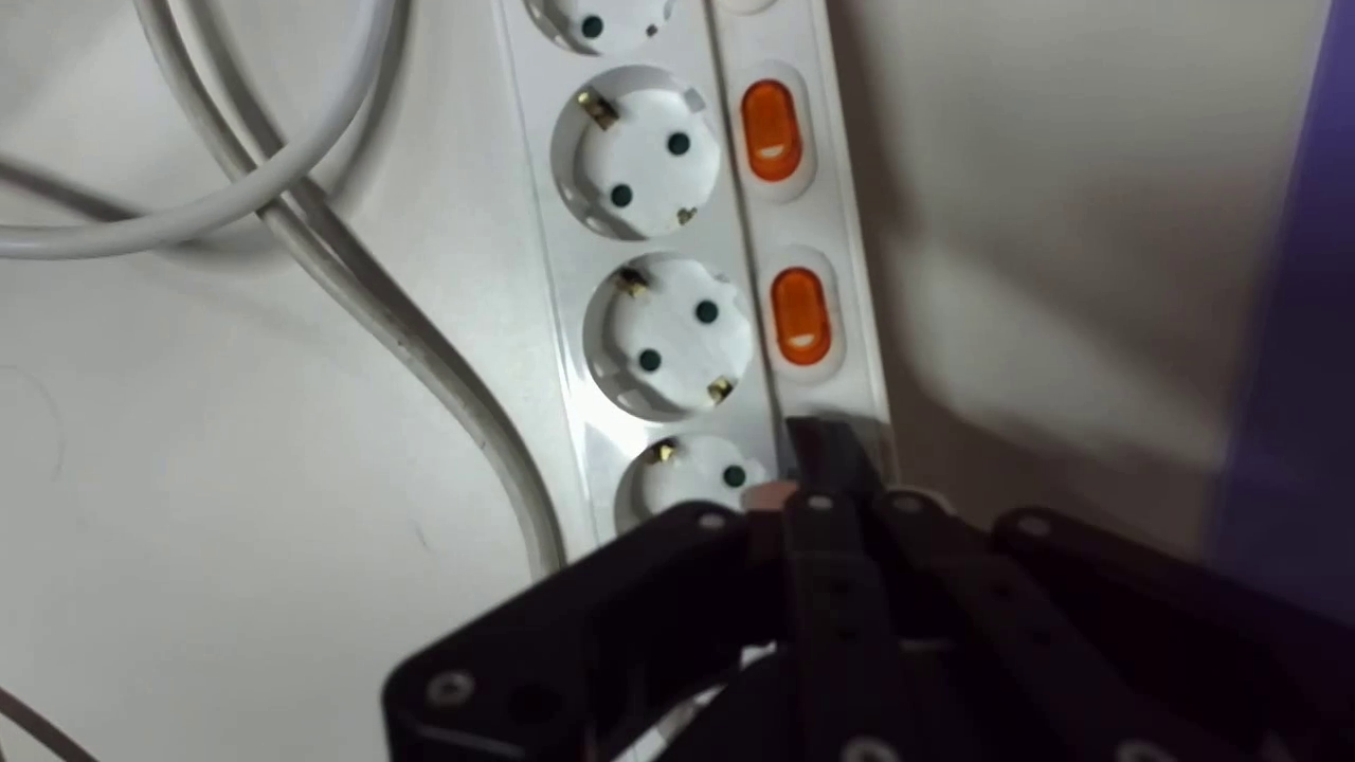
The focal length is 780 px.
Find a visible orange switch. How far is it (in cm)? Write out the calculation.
Location: (774, 139)
Edge pixels: (764, 79), (780, 181)
Span in pixels = sqrt((780 - 764)**2 + (181 - 79)**2) = 103 px
Real span ~ 2.3 cm
Distance = focal length * real span / span in pixels = 780 * 2.3 / 103 = 17.4 cm
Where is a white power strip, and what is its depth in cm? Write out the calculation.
Location: (680, 102)
Edge pixels: (550, 271), (856, 218)
Span in pixels = sqrt((856 - 550)**2 + (271 - 218)**2) = 311 px
Real span ~ 7.3 cm
Distance = focal length * real span / span in pixels = 780 * 7.3 / 311 = 18.3 cm
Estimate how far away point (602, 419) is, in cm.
18.8
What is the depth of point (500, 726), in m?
0.08
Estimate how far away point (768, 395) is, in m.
0.18
